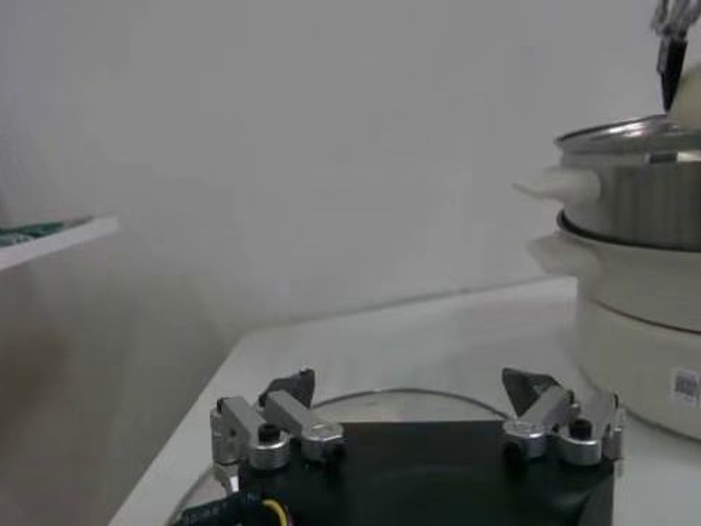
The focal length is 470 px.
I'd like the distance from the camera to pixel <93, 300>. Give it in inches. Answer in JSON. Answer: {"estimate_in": 29.5}
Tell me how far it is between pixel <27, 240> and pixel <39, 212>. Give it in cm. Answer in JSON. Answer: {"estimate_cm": 28.8}
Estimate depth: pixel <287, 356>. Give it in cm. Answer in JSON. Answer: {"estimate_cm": 60.9}
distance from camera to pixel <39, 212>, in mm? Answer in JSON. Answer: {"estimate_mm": 720}
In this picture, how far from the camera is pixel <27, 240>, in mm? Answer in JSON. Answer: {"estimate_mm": 476}
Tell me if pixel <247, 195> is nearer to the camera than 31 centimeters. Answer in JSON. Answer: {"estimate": false}
